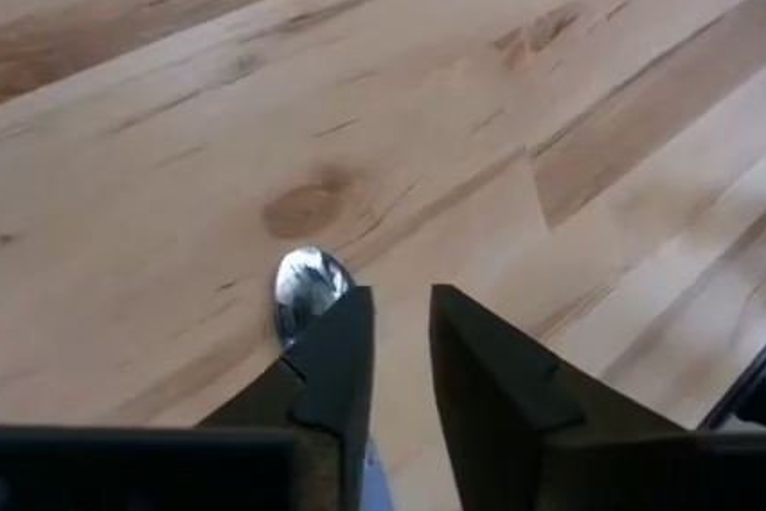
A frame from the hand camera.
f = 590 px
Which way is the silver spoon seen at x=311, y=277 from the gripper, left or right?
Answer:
Left
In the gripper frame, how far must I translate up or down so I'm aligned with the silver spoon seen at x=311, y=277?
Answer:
Down: 3.0 cm
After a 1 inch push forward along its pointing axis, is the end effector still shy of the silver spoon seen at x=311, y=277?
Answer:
Yes
